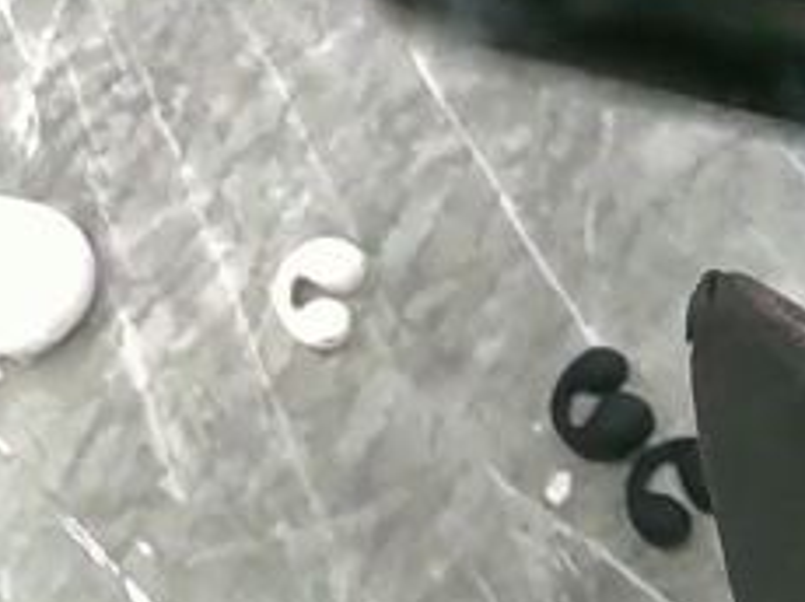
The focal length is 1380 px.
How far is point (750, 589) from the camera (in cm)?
12.6
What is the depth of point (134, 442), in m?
0.331
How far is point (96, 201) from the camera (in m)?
0.370
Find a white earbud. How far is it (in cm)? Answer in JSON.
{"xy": [327, 271], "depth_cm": 34.2}
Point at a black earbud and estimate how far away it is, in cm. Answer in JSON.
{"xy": [621, 421], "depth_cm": 31.6}
